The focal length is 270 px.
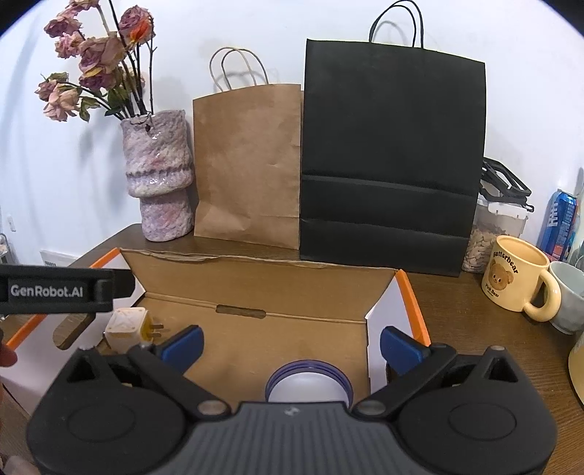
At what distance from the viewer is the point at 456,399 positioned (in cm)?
5.2

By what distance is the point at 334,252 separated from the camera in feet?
1.31

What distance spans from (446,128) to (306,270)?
0.26 m

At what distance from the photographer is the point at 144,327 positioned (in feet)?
0.77

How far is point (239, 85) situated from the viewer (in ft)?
1.34

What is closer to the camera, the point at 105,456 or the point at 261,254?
the point at 105,456

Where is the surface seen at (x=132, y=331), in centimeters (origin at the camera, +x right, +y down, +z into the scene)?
(-15.3, 6.4, 21.9)

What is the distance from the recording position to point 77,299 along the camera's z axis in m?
0.10

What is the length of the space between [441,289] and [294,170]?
281 millimetres

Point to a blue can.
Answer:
(560, 226)

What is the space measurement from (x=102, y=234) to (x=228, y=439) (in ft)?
2.79

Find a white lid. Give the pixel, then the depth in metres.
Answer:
(308, 383), 0.213 metres

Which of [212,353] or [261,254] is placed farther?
[261,254]

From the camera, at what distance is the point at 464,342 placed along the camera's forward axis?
25.0 cm

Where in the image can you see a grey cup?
(569,296)

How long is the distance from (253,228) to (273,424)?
41.2cm

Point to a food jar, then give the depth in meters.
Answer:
(496, 234), 0.329 meters

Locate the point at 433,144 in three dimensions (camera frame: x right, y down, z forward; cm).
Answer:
(18.3, -15.7, 29.7)

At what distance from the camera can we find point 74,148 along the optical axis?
0.55 metres

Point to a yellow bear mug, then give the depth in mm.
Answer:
(518,277), 266 mm

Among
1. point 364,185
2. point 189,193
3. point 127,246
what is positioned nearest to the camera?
point 364,185

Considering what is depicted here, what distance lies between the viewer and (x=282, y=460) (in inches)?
1.58
